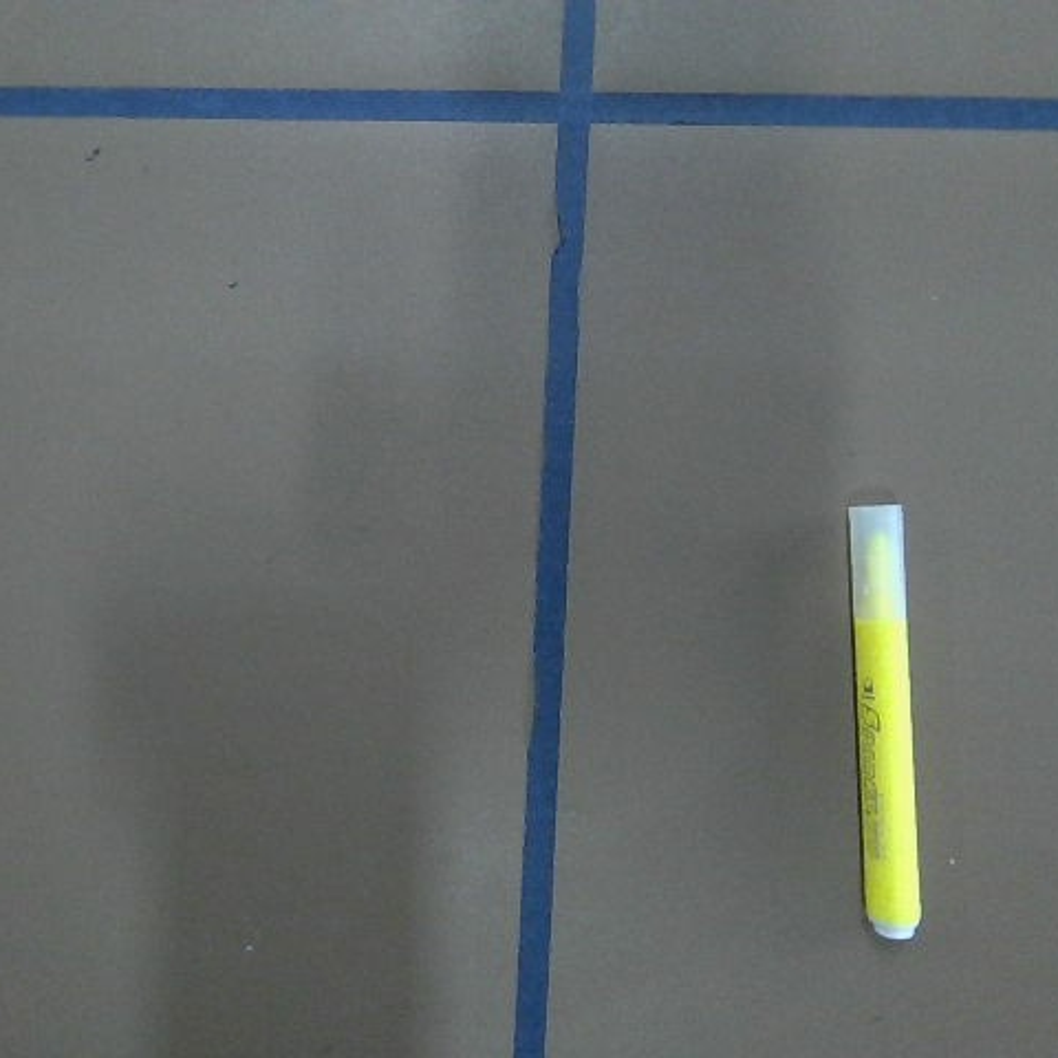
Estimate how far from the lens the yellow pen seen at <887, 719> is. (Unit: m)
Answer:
0.316 m.
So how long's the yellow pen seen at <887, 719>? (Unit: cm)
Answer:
13.5 cm.
